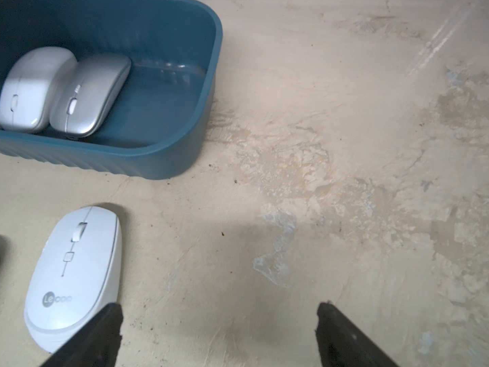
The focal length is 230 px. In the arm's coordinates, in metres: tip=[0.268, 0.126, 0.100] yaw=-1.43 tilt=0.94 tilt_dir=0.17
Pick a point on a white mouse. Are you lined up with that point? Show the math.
White mouse: at (75, 280)
Spot straight below the gripper: (225, 317)
Offset right in the image ~ -0.106 m
Offset up in the image ~ 0.022 m
Image right, in the arm's axes = (cos(yaw), sin(yaw)) = (cos(-1.43), sin(-1.43)) = (0.140, -0.990)
Image up, in the arm's axes = (-sin(yaw), cos(yaw)) = (0.990, 0.140)
Move = offset right * image right + offset up * image up = -0.106 * (0.140, -0.990) + 0.022 * (0.990, 0.140) = (0.007, 0.108) m
Goal = tip + move = (0.268, 0.126) + (0.007, 0.108) = (0.275, 0.234) m
Distance to move = sqrt(0.007**2 + 0.108**2) = 0.108 m
Lined up (within 0.02 m)? 0.108 >= 0.02, so no
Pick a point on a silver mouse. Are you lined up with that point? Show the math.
Silver mouse: at (88, 95)
Spot straight below the gripper: (225, 317)
Offset right in the image ~ -0.138 m
Offset up in the image ~ 0.187 m
Image right, in the arm's axes = (cos(yaw), sin(yaw)) = (cos(-1.43), sin(-1.43)) = (0.140, -0.990)
Image up, in the arm's axes = (-sin(yaw), cos(yaw)) = (0.990, 0.140)
Move = offset right * image right + offset up * image up = -0.138 * (0.140, -0.990) + 0.187 * (0.990, 0.140) = (0.166, 0.163) m
Goal = tip + move = (0.268, 0.126) + (0.166, 0.163) = (0.434, 0.289) m
Distance to move = sqrt(0.166**2 + 0.163**2) = 0.233 m
Lined up (within 0.02 m)? 0.233 >= 0.02, so no
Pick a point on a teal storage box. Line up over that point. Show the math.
Teal storage box: at (167, 31)
Spot straight below the gripper: (225, 317)
Offset right in the image ~ -0.056 m
Offset up in the image ~ 0.240 m
Image right, in the arm's axes = (cos(yaw), sin(yaw)) = (cos(-1.43), sin(-1.43)) = (0.140, -0.990)
Image up, in the arm's axes = (-sin(yaw), cos(yaw)) = (0.990, 0.140)
Move = offset right * image right + offset up * image up = -0.056 * (0.140, -0.990) + 0.240 * (0.990, 0.140) = (0.230, 0.089) m
Goal = tip + move = (0.268, 0.126) + (0.230, 0.089) = (0.498, 0.215) m
Distance to move = sqrt(0.230**2 + 0.089**2) = 0.247 m
Lined up to begin with (within 0.02 m)? 0.247 >= 0.02, so no
